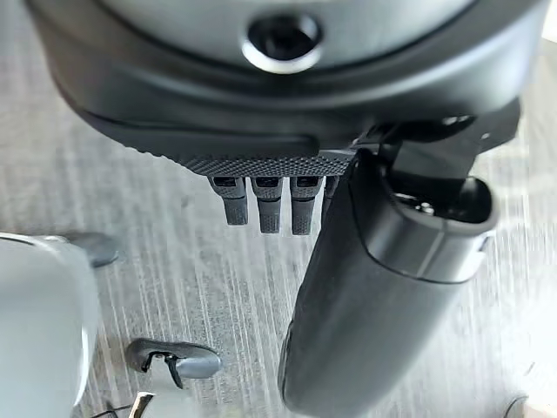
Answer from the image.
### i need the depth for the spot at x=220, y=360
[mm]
About 569 mm

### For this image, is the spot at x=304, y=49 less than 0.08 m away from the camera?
Yes

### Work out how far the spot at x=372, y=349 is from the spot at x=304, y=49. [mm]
About 78 mm

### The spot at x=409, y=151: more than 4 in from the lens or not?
No

